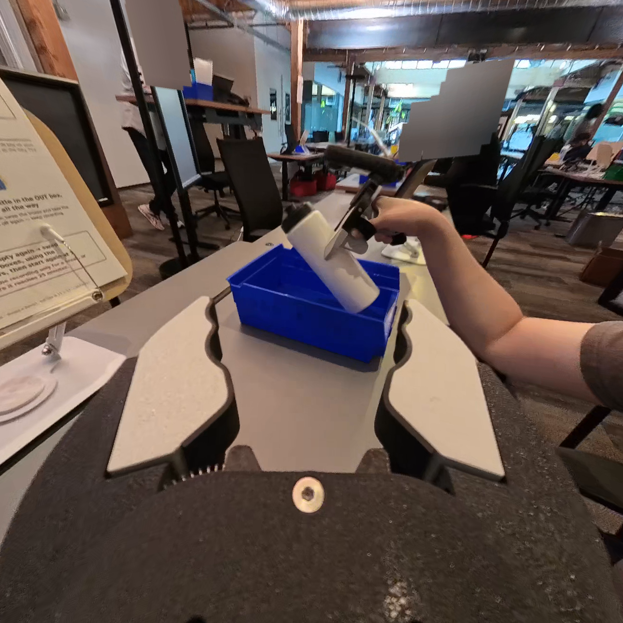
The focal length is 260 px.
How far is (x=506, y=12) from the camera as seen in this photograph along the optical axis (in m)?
3.940

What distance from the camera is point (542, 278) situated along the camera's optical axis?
8.039 ft

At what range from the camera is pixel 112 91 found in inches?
156.14

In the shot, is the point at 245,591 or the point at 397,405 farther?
the point at 397,405

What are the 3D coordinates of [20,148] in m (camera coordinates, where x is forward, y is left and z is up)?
(0.288, 0.320, 0.179)

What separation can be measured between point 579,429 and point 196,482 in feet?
3.478

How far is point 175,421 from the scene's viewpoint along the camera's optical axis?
66 mm

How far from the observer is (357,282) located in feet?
1.499

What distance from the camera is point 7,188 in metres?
0.278

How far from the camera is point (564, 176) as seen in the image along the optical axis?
344.2cm

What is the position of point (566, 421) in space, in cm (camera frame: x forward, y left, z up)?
(121.7, -118.7, -51.5)

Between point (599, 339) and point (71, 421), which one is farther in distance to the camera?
point (71, 421)

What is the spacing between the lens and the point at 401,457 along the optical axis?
0.070 meters

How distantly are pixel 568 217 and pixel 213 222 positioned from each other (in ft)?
18.333

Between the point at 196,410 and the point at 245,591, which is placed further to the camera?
the point at 196,410

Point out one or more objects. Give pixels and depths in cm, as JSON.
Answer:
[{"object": "white stand", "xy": [50, 371], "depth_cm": 39.3}, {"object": "bottle", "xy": [332, 266], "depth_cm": 44.3}, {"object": "blue bin", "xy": [313, 310], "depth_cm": 42.3}]

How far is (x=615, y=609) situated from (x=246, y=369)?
418mm

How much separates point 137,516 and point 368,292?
444 mm
